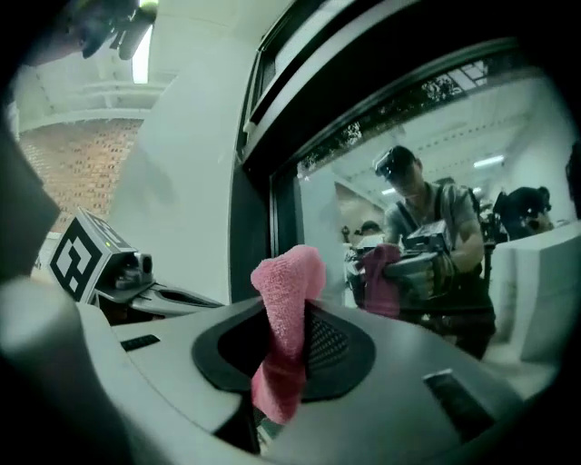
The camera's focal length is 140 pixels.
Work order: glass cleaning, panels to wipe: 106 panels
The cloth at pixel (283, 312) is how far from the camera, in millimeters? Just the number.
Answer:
82
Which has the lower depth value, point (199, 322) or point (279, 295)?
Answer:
point (199, 322)
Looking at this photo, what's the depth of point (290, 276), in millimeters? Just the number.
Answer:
86
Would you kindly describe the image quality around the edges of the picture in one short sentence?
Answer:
The corners are dark and the view is curved, as if through a fisheye lens.
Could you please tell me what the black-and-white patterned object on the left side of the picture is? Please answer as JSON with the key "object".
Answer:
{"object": "cube with black-and-white square markers"}
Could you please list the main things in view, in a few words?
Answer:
Pink cloth, gripper, glass pane with a person's reflection, marker cube, brick wall
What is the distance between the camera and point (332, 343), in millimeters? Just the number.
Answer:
62
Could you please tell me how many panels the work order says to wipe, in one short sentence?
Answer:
The work order says to wipe 106 panels.
